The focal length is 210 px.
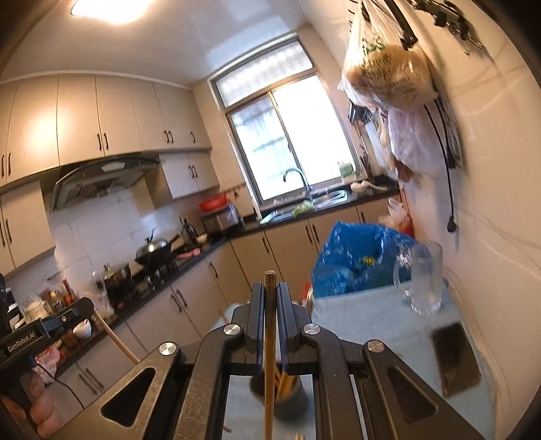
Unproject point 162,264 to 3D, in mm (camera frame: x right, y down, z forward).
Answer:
(-768, 225, 1377)

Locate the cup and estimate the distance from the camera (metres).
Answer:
(294, 399), 0.241 metres

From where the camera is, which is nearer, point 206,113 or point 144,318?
point 144,318

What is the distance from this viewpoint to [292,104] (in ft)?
5.94

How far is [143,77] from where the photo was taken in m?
1.29

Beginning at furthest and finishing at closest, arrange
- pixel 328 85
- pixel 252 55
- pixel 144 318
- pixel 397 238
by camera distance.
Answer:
pixel 252 55 → pixel 328 85 → pixel 144 318 → pixel 397 238

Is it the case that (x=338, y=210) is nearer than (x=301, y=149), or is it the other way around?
(x=338, y=210)

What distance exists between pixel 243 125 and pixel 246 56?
88.6cm

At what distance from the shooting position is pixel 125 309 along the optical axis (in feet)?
2.85

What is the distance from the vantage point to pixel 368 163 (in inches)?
62.23

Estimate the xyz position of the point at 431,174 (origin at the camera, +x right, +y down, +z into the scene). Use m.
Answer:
(0.484, -0.175, 0.449)

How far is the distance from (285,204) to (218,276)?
0.98 meters

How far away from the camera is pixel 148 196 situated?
1.71 meters

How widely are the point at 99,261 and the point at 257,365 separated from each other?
5.453 feet

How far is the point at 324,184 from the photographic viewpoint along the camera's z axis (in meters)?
1.96

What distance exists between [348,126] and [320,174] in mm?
570

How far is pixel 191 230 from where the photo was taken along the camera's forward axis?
1.92 m

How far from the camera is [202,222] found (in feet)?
6.04
